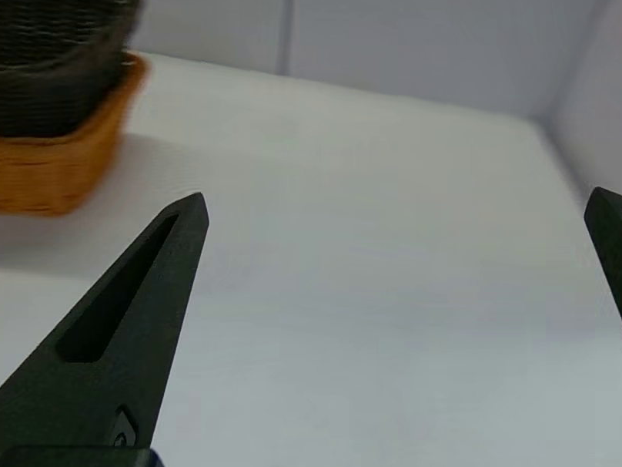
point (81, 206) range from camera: 44 cm
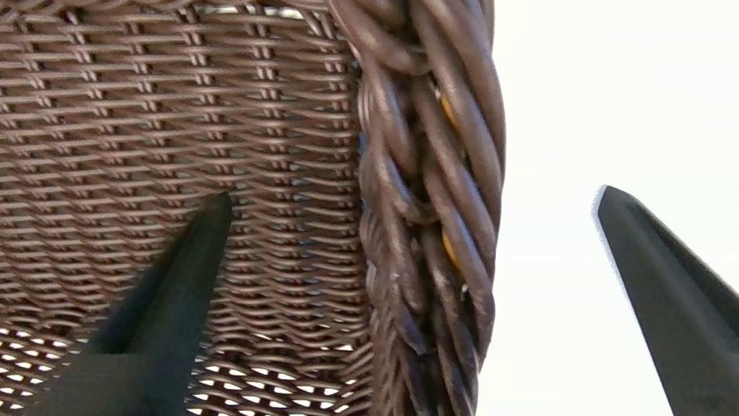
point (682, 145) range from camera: 19 cm
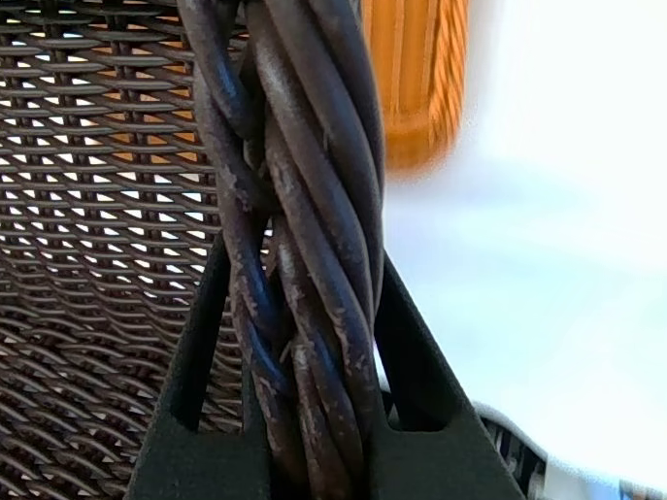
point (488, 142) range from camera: 48 cm
